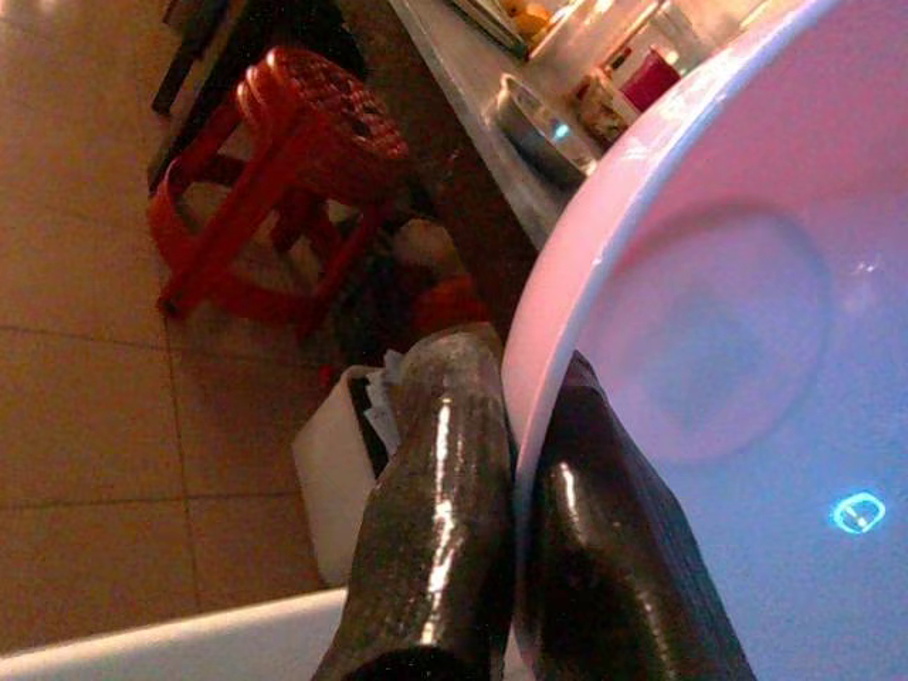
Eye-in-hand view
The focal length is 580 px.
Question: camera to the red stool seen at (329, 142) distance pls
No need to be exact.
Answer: approx. 34 in

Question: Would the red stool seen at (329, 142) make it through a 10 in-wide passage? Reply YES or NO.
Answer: NO

